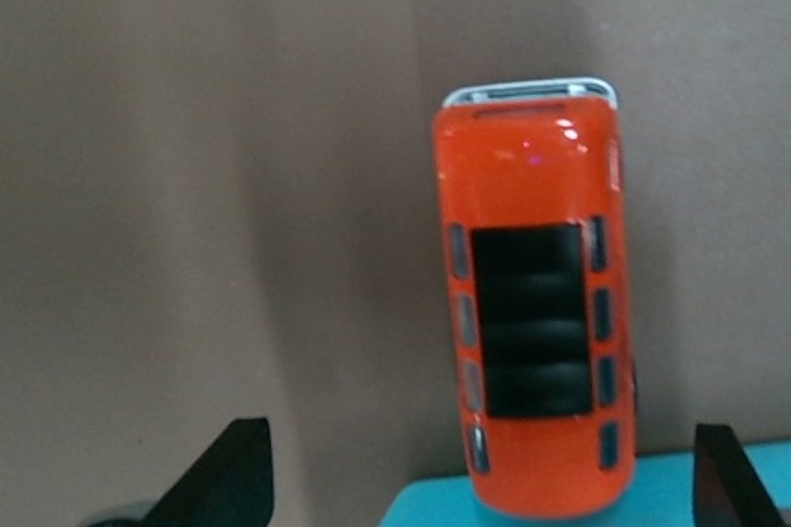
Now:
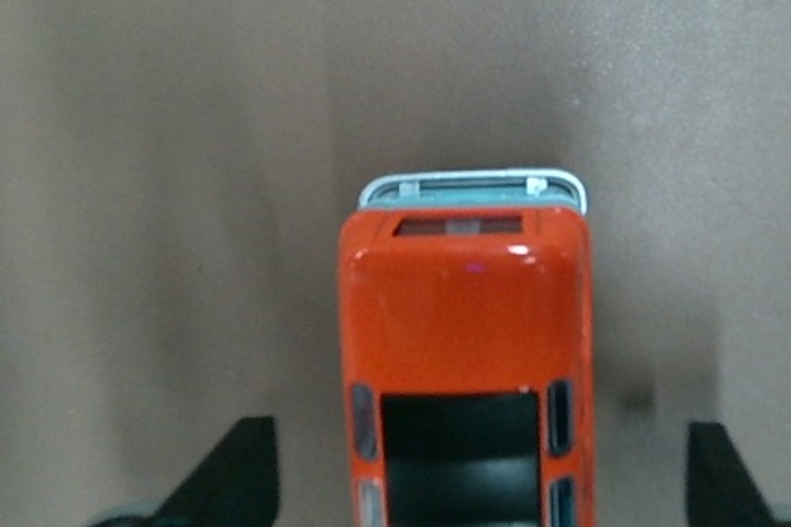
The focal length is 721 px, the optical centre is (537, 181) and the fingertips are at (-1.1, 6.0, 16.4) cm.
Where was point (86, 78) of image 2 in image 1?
[231, 29]
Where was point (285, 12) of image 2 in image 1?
out of view
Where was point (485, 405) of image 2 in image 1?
[543, 234]
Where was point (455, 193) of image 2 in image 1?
[515, 97]
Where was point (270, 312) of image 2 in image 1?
[377, 198]
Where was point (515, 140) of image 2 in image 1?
[558, 57]
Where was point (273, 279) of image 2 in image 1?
[378, 173]
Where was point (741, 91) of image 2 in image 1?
[737, 11]
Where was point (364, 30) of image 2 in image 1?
out of view
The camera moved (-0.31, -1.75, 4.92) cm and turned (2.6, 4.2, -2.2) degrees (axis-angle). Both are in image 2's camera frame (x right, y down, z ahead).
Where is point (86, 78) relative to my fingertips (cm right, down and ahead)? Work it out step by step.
In image 1: (231, 29)
Lens distortion: small
With the camera's turn undone = (231, 29) rotated by (-2.6, -4.2, 2.2) degrees = (175, 45)
Shift in x = 175 - 86 = 89 px
Pixels from centre = 175 - 537 = -362 px
Depth = (focal length × move right - pixels from centre × move ahead) / shift = (721 × (-0.31) - (-362) × 4.92) / 89 = (-223.51 - (-1781.04)) / 89 = 1557.53 / 89 = 17.5 cm
Right of the camera ≈ -11.1 cm
Down from the camera ≈ -2.5 cm
Offset = (right, down, depth) - fingertips = (-11.1, -2.5, 17.5) - (-1.1, 6.0, 16.4) = (-10.0, -8.5, 1.1) cm
Would the fingertips close on that exact spot? no
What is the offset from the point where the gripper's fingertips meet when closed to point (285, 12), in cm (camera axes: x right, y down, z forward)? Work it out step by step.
In image 1: out of view, so can't triangulate
Depth by eye ≈ 16.6 cm
Right of the camera = (x - centre x) × depth / focal length = (285 - 537) × 16.6 / 721 = -5.8 cm
Down from the camera = (y - centre y) × depth / focal length = (12 - 181) × 16.6 / 721 = -3.9 cm
Offset = (right, down, depth) - fingertips = (-5.8, -3.9, 16.6) - (-1.1, 6.0, 16.4) = (-4.7, -9.9, 0.2) cm
Would the fingertips close on that exact spot? no
